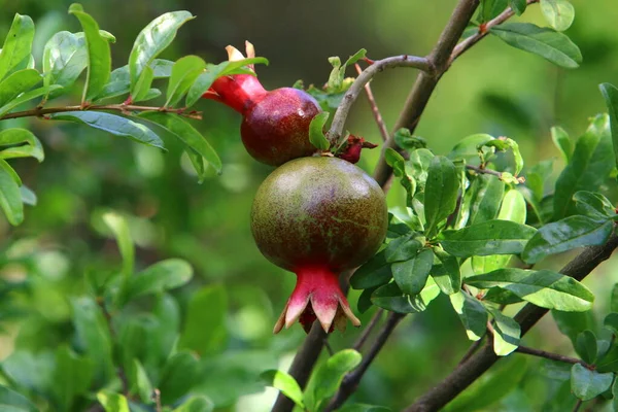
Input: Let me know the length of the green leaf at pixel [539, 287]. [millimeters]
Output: Roughly 52 millimeters.
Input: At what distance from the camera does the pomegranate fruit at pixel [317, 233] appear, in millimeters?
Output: Somewhere near 477 millimeters.
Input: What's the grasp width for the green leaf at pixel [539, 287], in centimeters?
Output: It's about 1.4 centimeters across.
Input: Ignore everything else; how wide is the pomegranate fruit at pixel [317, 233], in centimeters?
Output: It's about 5.2 centimeters across.
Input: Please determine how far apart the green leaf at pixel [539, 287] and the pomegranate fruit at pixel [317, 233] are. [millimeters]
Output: About 95 millimeters.
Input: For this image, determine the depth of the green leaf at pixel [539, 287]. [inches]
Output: It's roughly 19.5 inches from the lens.
